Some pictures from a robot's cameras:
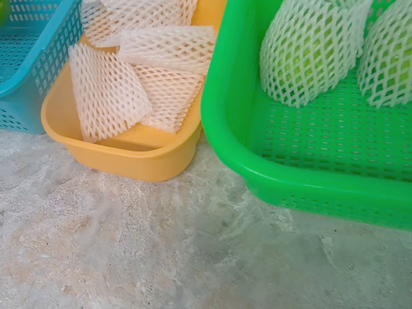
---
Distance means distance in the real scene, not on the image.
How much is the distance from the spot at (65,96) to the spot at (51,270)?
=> 169 millimetres
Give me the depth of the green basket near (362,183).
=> 197 millimetres
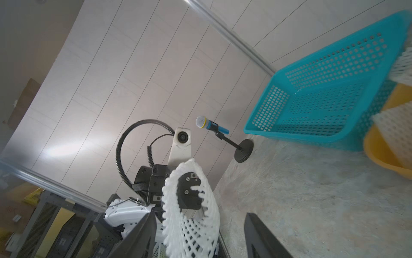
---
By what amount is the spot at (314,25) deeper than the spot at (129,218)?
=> 65 millimetres
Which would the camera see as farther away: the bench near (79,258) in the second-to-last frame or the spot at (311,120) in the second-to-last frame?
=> the spot at (311,120) in the second-to-last frame
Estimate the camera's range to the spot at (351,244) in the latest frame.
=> 249 millimetres
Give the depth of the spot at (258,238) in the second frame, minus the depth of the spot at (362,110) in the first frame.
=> -268 millimetres
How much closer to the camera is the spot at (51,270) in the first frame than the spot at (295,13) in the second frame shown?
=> 214 millimetres
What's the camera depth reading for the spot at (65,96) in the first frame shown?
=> 307 millimetres
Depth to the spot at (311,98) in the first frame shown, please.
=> 338 millimetres
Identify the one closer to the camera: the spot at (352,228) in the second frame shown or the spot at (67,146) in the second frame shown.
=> the spot at (352,228) in the second frame shown
